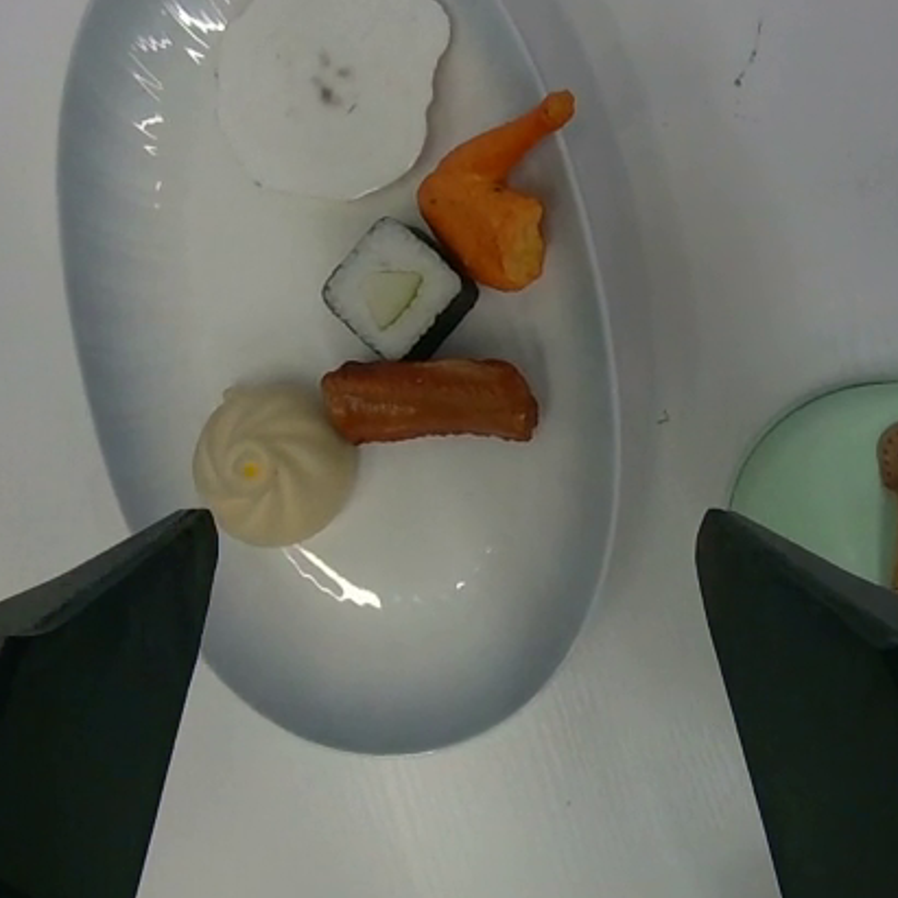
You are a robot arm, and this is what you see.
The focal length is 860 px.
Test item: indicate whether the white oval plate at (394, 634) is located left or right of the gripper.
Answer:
Left.
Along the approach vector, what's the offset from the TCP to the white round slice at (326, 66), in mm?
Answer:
Around 214 millimetres.
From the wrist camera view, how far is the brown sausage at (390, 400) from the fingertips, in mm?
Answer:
Around 153 millimetres.
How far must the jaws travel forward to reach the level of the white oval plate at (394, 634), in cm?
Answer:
Around 6.6 centimetres.
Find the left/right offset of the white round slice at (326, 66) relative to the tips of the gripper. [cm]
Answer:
Left by 4.7 centimetres.
